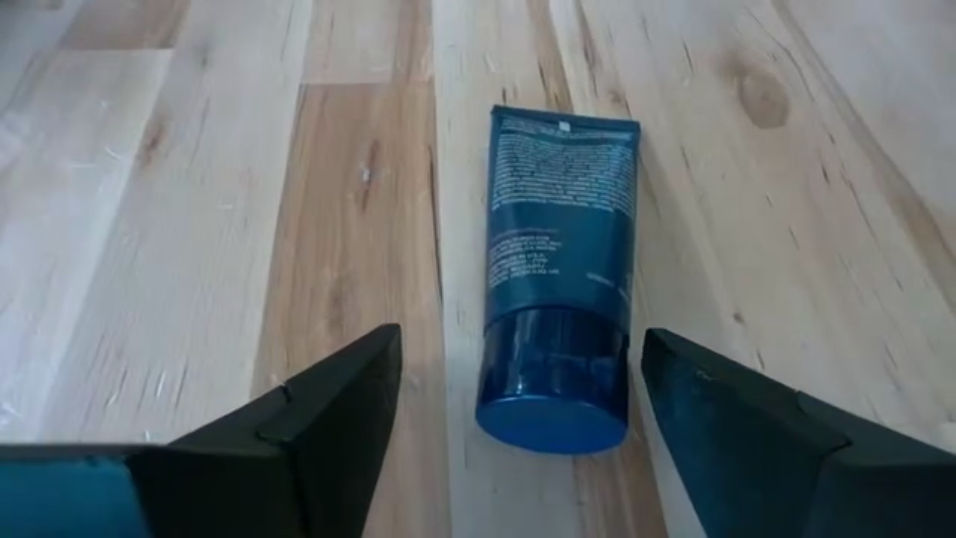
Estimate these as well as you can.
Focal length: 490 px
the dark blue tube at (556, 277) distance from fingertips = 0.9 inches
